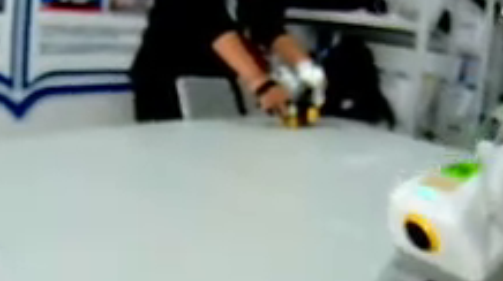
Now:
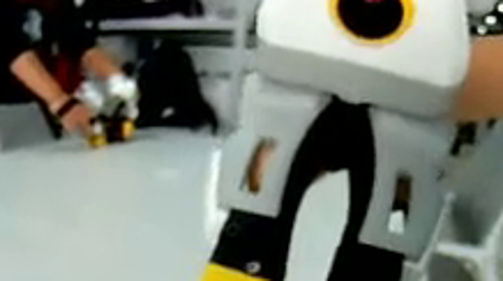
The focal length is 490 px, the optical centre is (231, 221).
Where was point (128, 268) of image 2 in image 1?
[322, 235]
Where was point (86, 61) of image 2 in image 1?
[277, 46]
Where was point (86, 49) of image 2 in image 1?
[277, 35]
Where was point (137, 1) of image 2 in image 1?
out of view
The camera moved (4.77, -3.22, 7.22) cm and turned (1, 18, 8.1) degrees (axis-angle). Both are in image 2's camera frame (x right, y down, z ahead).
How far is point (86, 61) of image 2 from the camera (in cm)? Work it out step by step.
Match in image 1: (277, 46)
Lens distortion: too large to triangulate
Depth by eye ≈ 156.6 cm
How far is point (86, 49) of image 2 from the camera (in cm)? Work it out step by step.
Match in image 1: (277, 35)
Lens distortion: too large to triangulate
Depth by eye ≈ 155.9 cm
